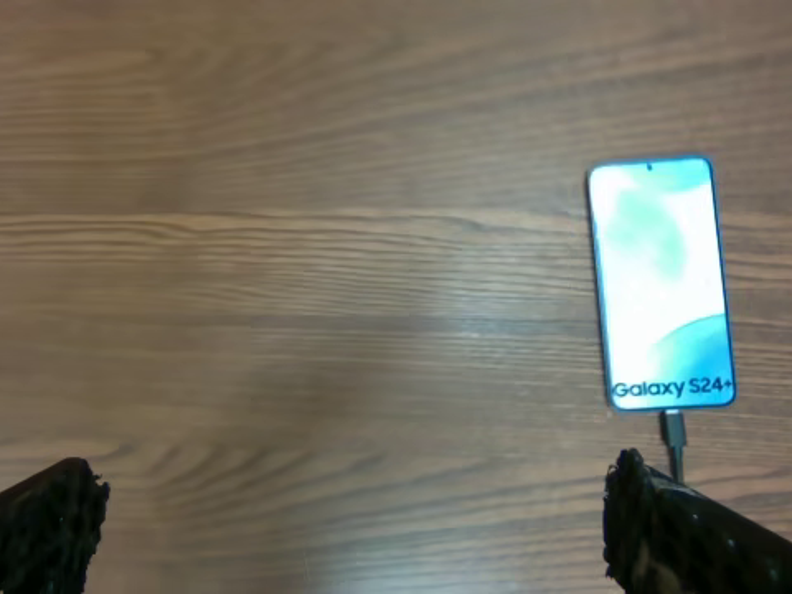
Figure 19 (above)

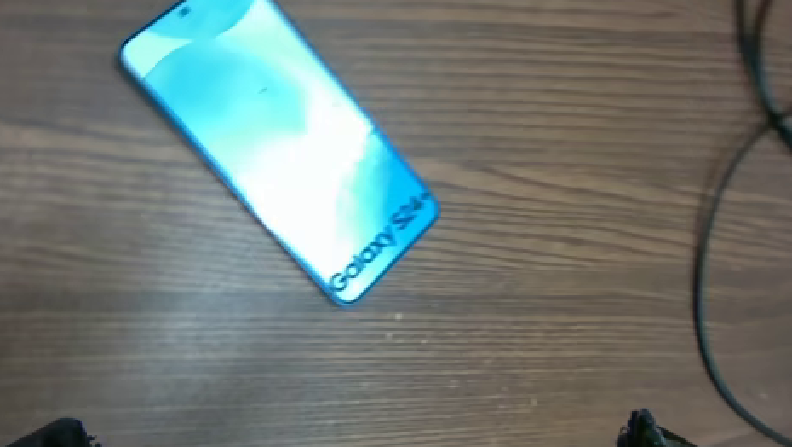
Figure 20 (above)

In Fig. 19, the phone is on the right.
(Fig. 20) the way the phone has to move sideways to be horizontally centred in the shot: right.
